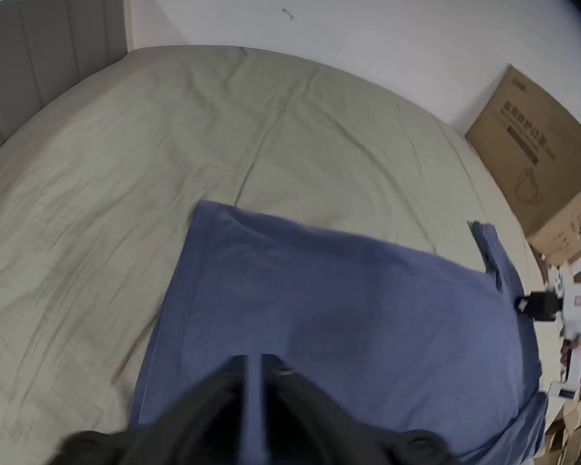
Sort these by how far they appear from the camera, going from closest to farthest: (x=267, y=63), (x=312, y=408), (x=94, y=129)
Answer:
1. (x=312, y=408)
2. (x=94, y=129)
3. (x=267, y=63)

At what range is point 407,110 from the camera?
660 mm

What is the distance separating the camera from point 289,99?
1.331 ft

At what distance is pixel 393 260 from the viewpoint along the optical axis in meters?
0.239

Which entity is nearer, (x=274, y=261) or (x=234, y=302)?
(x=234, y=302)

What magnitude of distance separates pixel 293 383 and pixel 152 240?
0.542 feet

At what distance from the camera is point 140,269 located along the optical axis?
0.514ft

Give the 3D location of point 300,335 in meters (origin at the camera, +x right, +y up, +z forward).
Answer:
(0.009, -0.079, 0.166)

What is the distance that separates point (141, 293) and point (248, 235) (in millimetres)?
104

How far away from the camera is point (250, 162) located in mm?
263

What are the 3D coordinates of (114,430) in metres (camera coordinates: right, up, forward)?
(-0.115, -0.133, 0.082)

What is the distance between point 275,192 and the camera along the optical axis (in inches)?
9.61

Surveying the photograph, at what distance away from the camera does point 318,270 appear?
8.03 inches

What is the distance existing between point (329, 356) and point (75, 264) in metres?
0.232

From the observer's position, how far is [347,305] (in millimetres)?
193

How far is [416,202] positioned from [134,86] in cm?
56.0

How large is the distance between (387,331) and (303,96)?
17.61 inches

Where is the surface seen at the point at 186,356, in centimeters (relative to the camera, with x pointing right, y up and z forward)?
(-7.0, -8.6, 13.2)

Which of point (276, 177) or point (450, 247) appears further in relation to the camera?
point (450, 247)

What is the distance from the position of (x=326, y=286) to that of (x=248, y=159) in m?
0.170

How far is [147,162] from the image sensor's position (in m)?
0.224

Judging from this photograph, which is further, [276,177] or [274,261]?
[276,177]

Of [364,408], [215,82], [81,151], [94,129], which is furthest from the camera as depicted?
[215,82]
